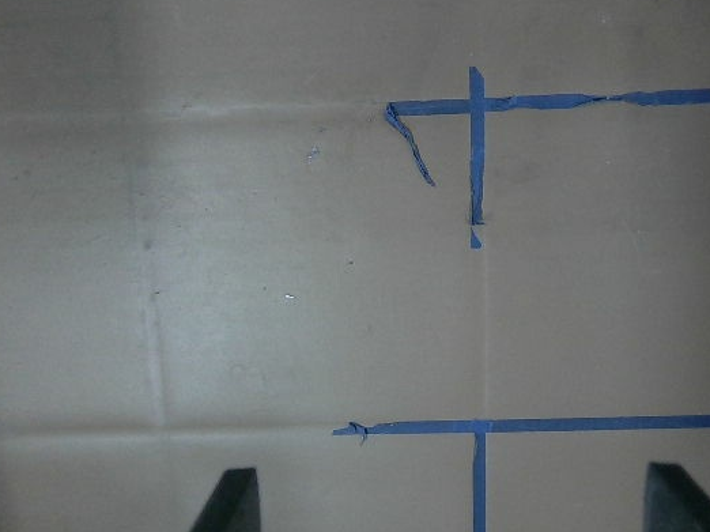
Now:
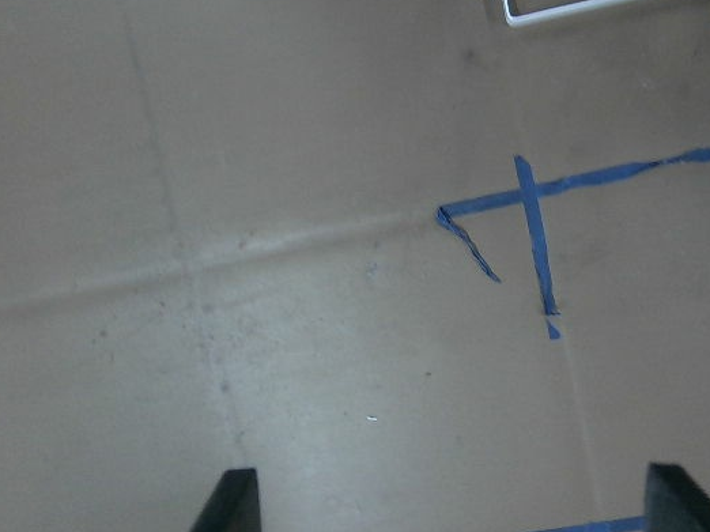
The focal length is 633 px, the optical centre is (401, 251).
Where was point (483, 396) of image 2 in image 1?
[399, 292]
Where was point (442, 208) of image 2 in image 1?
[392, 105]
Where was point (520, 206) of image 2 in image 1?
[466, 116]
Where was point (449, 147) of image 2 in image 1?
[409, 45]
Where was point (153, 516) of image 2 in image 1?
[56, 360]
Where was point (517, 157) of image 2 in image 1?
[472, 68]
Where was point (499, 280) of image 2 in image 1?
[434, 184]
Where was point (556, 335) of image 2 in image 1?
[477, 245]
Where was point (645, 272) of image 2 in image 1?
[568, 200]
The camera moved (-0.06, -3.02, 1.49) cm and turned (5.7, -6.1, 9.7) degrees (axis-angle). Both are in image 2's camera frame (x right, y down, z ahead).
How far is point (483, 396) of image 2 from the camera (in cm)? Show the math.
Match in image 1: (399, 292)
Lens distortion: small
Corrected for the turn = (399, 292) rotated by (-5.7, 6.1, -9.7) degrees = (479, 350)
Disparity in y = 350 - 396 = -46 px
Pixels from centre = 350 - 251 = 99 px
Depth = (focal length · move down - pixels from centre · move ahead) / disparity = (633 · (-3.02) - 99 · 1.49) / (-46) = (-1911.66 - 147.51) / (-46) = -2059.17 / (-46) = 44.8 cm
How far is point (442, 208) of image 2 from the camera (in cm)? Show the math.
Match in image 1: (392, 105)
Lens distortion: small
Corrected for the turn = (392, 105) rotated by (-5.7, 6.1, -9.7) degrees = (440, 167)
Disparity in y = 167 - 208 = -41 px
Pixels from centre = 167 - 251 = -84 px
Depth = (focal length · move down - pixels from centre · move ahead) / disparity = (633 · (-3.02) - (-84) · 1.49) / (-41) = (-1911.66 - (-125.16)) / (-41) = -1786.5 / (-41) = 43.6 cm
